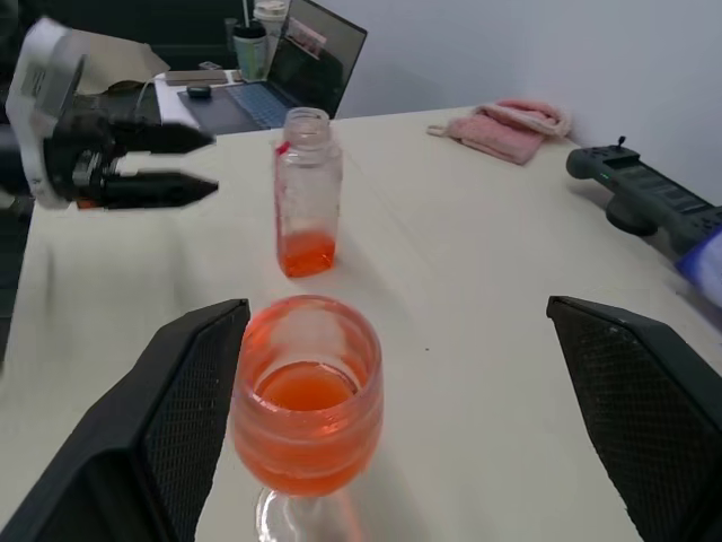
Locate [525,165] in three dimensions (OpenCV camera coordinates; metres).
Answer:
(0.253, -0.157, 0.657)

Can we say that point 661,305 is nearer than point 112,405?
No

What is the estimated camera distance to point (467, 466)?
0.31 m

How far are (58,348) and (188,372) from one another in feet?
1.16

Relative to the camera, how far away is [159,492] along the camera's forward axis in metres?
0.06

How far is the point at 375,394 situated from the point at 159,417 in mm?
119

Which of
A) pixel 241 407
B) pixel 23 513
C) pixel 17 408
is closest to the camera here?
pixel 23 513

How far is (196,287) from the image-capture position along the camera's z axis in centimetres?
41.3

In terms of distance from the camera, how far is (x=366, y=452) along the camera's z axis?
0.18m

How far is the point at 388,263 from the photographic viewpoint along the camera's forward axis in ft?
1.52

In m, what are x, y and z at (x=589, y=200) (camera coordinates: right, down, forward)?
(0.318, -0.096, 0.599)

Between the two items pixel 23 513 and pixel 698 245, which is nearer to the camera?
pixel 23 513

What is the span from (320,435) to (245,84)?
1.17 m

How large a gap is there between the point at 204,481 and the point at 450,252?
43.7 centimetres

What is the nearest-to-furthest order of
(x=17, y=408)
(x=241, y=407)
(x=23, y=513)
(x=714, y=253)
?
(x=23, y=513), (x=241, y=407), (x=17, y=408), (x=714, y=253)

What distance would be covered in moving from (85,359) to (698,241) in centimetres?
58.2

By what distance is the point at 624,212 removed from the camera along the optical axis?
54.5 cm

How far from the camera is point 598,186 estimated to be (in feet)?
2.07

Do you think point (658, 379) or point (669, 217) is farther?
point (669, 217)

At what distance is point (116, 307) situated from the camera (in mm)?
387

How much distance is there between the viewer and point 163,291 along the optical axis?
406mm

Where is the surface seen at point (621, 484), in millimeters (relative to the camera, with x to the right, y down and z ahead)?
(46, 37, 76)

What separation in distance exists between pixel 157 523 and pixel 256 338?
0.12m
